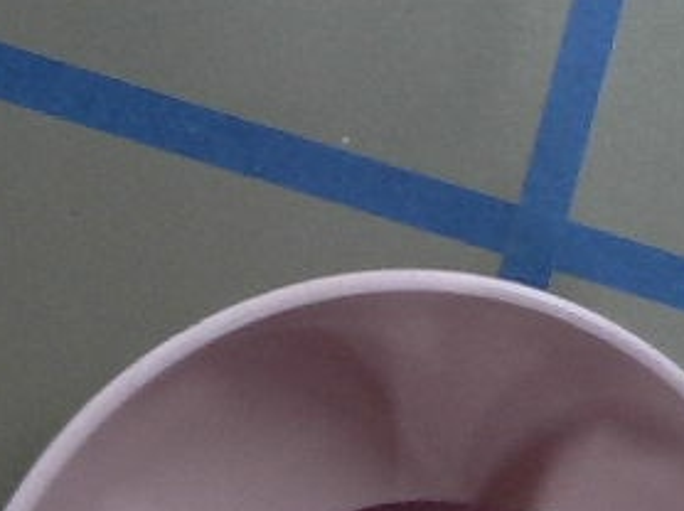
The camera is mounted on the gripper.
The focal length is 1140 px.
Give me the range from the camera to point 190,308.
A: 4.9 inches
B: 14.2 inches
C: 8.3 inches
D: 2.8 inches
C: 8.3 inches
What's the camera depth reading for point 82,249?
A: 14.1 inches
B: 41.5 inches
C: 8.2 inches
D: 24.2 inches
C: 8.2 inches
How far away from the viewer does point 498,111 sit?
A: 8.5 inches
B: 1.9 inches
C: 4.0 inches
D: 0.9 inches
A: 8.5 inches
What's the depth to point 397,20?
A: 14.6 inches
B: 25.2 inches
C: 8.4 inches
C: 8.4 inches
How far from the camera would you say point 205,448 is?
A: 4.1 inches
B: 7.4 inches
B: 7.4 inches
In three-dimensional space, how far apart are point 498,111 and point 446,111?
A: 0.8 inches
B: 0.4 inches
B: 0.4 inches
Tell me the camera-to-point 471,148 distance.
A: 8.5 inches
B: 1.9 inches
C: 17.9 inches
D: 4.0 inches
A: 8.5 inches
